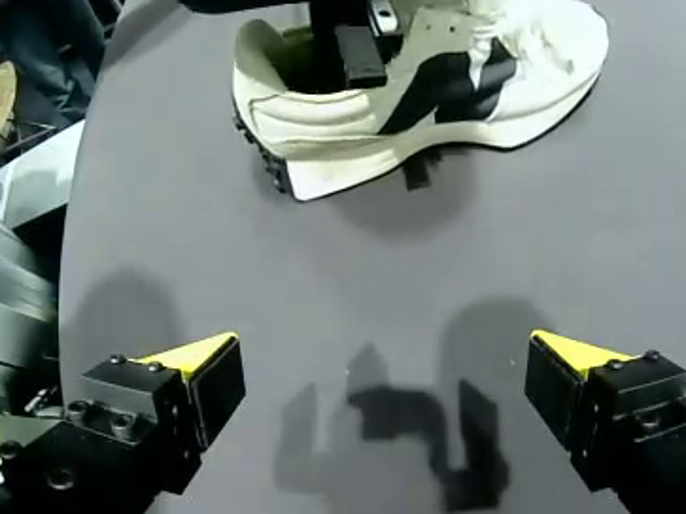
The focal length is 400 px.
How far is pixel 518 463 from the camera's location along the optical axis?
0.654 feet

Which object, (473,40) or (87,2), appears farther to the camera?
(87,2)

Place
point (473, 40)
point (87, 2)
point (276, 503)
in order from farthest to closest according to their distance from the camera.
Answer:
1. point (87, 2)
2. point (276, 503)
3. point (473, 40)

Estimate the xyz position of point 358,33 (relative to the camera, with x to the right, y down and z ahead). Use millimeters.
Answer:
(5, -100, 160)

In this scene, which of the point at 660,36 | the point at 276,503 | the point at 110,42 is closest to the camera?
the point at 276,503

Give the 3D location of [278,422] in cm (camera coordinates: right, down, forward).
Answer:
(-4.2, 10.6, 23.8)

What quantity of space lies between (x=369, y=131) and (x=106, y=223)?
254 millimetres

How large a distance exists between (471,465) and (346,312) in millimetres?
124

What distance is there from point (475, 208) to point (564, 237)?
6.4 cm

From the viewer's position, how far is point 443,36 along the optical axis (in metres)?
0.191

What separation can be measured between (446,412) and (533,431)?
0.179 ft

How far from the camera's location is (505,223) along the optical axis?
0.248 meters

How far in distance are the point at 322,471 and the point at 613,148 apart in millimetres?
305

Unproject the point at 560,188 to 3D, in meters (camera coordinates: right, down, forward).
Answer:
(0.151, -0.045, 0.247)

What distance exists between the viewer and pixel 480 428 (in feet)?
0.696

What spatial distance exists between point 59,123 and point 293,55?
1.296m

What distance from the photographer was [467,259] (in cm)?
24.7

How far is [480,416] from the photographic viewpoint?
0.215m

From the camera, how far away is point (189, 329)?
0.889 ft

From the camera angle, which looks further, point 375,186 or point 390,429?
point 375,186

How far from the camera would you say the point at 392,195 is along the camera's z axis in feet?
0.893

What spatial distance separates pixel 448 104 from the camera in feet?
0.737

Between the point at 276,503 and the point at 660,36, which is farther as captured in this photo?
the point at 660,36
